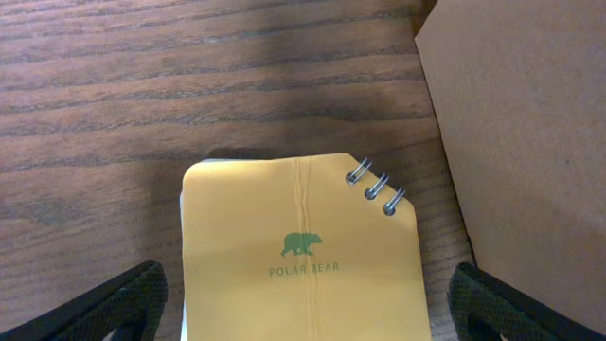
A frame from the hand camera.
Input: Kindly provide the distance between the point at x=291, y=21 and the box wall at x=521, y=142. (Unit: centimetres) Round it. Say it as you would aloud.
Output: ten centimetres
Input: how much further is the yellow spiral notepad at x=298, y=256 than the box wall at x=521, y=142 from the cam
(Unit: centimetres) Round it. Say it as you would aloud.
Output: two centimetres
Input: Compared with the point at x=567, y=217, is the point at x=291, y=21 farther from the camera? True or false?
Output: true
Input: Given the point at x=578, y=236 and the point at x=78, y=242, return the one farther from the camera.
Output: the point at x=78, y=242
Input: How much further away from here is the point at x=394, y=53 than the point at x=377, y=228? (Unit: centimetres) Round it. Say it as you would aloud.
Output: three centimetres
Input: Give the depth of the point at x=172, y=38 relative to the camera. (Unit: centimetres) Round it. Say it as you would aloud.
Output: thirteen centimetres
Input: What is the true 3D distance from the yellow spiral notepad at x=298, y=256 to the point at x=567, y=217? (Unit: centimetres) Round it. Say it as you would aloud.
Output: seven centimetres
